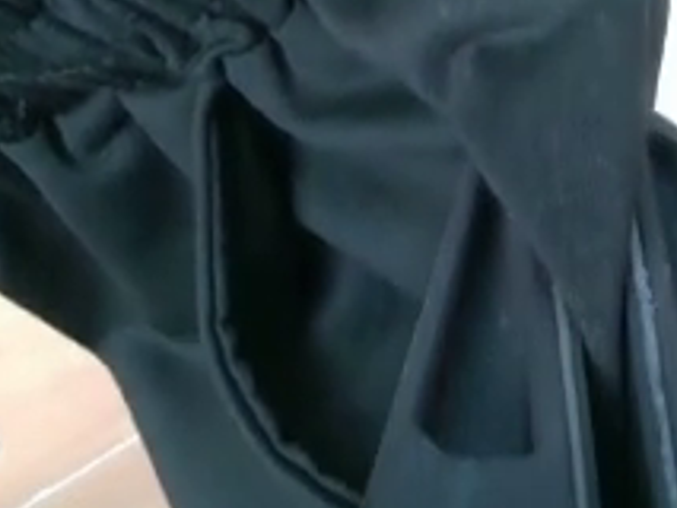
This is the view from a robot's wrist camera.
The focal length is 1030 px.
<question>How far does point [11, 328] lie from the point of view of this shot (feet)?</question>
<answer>Around 4.6 ft.</answer>
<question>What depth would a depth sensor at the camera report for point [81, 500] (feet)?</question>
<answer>It's about 4.1 ft away.</answer>
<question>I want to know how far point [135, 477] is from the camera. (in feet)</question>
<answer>Point [135, 477] sits about 4.2 ft away.</answer>
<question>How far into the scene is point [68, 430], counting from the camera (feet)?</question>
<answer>Close to 4.3 ft.</answer>
